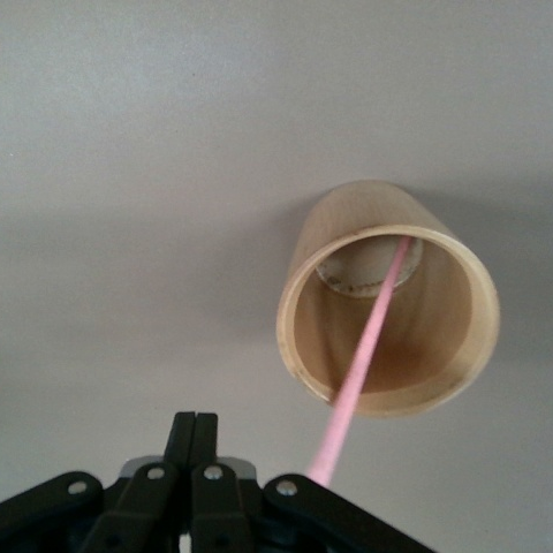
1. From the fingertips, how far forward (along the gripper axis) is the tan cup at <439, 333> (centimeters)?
4.0 centimeters
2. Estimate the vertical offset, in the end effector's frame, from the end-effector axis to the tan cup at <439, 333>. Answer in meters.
up: 0.030 meters
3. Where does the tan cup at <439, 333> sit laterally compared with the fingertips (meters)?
right: 0.108 meters
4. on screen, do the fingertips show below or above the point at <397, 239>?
below
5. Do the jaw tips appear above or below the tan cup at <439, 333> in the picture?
below
